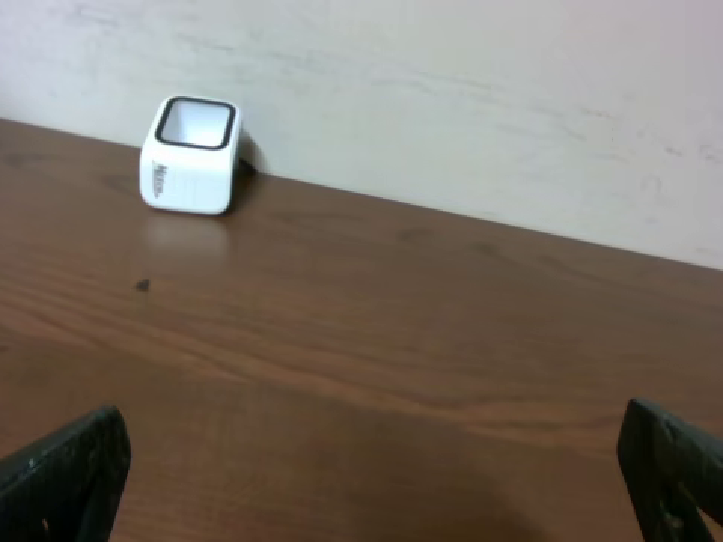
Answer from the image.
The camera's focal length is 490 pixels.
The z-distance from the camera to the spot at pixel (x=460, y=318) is 0.41 m.
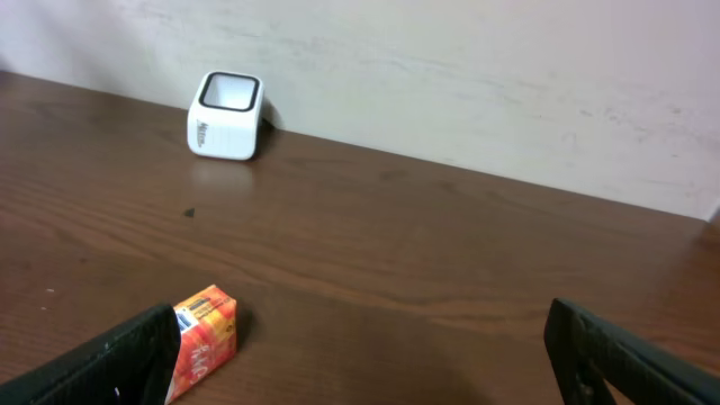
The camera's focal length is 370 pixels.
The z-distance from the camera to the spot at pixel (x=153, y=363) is 0.08 m.
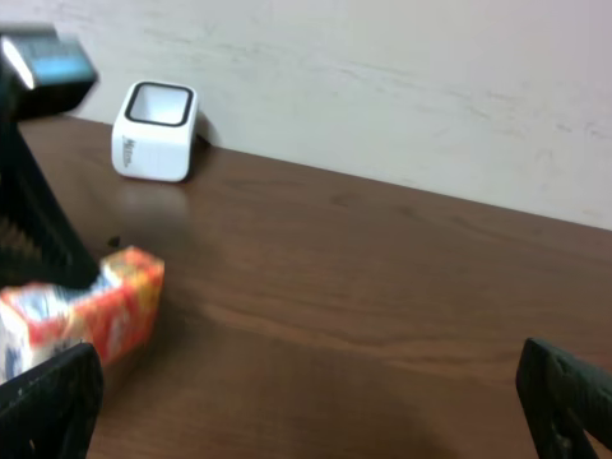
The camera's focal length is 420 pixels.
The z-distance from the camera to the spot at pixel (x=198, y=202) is 0.47 m.
